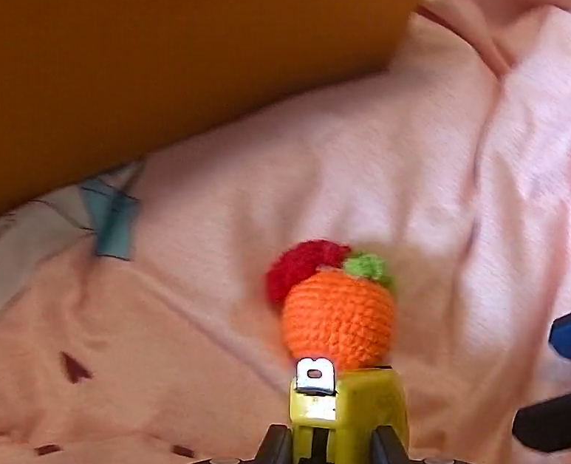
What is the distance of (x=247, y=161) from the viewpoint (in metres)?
0.24

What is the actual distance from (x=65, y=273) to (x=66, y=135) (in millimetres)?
57

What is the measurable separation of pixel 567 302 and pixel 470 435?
6.9 cm

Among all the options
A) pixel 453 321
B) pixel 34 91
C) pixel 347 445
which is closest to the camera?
pixel 347 445

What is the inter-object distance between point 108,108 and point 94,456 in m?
0.13

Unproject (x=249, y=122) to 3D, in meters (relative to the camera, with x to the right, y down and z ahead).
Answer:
(-0.017, -0.052, 0.257)

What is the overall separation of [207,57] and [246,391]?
0.13m

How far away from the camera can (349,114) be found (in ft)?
0.83

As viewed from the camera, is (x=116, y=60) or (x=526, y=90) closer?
(x=116, y=60)

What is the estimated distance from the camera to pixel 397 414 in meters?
0.15

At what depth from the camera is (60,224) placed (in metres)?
0.23

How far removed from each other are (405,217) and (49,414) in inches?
6.59

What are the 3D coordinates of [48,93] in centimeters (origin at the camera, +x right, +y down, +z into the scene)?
(-8.6, -5.2, 18.3)

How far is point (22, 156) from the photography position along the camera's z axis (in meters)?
0.20

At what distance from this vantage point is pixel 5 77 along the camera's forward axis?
165 millimetres

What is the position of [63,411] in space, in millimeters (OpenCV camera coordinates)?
(-88, 67, 195)

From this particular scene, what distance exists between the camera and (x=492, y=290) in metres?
0.21

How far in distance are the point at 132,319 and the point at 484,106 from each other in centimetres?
19.3

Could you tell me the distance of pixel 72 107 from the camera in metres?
0.20

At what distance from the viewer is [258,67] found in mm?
234

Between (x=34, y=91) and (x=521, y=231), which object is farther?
(x=521, y=231)

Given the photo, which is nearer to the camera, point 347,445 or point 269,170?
point 347,445

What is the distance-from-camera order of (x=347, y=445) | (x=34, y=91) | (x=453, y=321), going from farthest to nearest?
1. (x=453, y=321)
2. (x=34, y=91)
3. (x=347, y=445)
